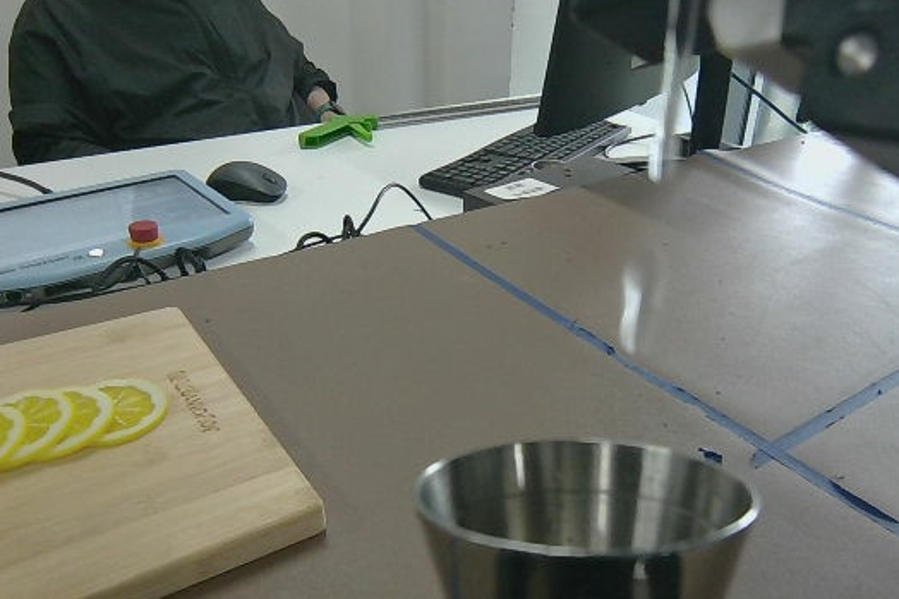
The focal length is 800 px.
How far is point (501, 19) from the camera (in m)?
2.233
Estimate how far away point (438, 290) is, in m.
0.619
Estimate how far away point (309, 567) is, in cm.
36.9
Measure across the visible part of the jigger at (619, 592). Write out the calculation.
Physical span ≈ 3.9 cm
Opposite edges: (443, 592), (726, 592)
Span in pixels = 726 − 443 = 283 px
